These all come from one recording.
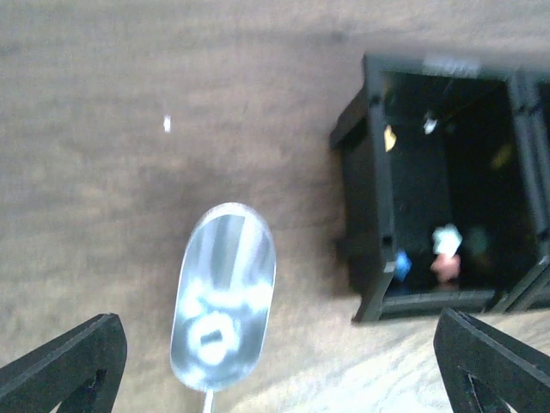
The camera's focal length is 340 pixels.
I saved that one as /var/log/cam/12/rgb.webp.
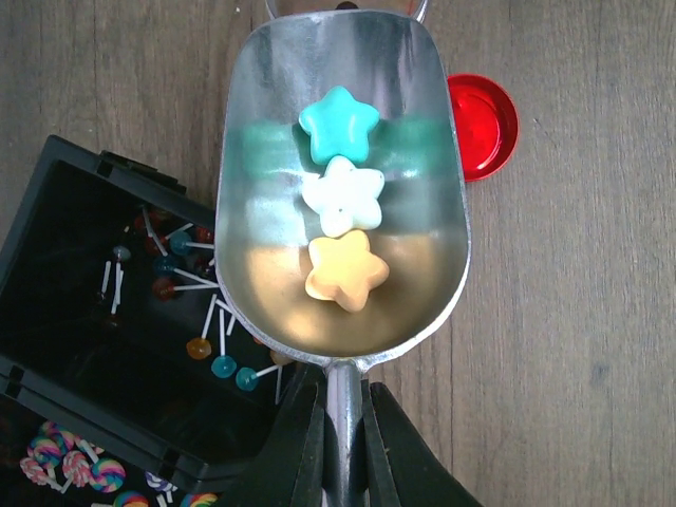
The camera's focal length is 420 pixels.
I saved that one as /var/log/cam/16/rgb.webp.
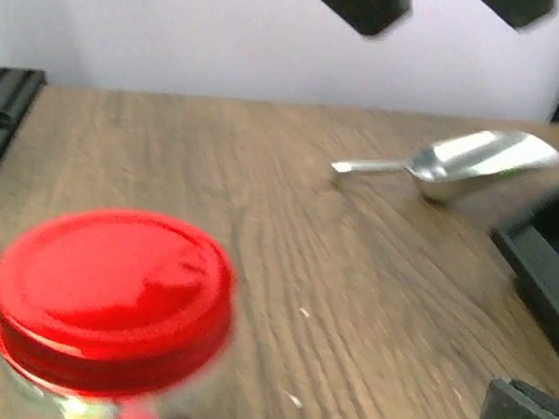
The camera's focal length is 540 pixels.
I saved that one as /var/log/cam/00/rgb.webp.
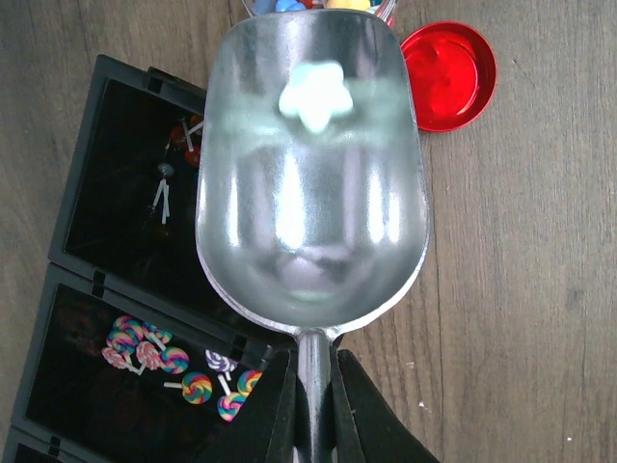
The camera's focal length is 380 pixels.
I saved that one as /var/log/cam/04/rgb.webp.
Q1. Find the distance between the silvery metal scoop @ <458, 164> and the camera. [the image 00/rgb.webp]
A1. 466 millimeters

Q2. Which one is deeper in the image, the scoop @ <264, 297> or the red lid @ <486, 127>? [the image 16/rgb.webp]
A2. the red lid

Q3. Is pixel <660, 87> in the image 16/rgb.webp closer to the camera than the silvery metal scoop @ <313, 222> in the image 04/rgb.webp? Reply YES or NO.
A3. NO

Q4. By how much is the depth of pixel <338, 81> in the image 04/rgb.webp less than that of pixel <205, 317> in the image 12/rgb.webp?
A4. 96 millimeters

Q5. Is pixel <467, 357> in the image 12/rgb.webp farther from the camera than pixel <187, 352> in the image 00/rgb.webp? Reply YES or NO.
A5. NO

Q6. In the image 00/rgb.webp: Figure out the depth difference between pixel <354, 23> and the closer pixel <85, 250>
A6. 23 millimeters

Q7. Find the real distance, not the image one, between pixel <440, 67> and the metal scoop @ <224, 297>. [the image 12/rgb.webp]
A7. 211 millimeters

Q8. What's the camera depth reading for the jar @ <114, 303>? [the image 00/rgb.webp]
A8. 127 millimeters

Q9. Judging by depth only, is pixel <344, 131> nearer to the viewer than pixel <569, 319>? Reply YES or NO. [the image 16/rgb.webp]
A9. YES

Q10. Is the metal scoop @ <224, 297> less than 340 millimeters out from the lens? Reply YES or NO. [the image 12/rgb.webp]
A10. YES

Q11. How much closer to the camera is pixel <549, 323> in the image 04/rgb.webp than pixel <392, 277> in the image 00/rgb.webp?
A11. 109 millimeters

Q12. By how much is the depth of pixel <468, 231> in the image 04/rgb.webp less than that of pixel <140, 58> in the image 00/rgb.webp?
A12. 395 millimeters

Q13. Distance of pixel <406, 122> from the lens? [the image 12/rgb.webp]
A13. 306 millimeters

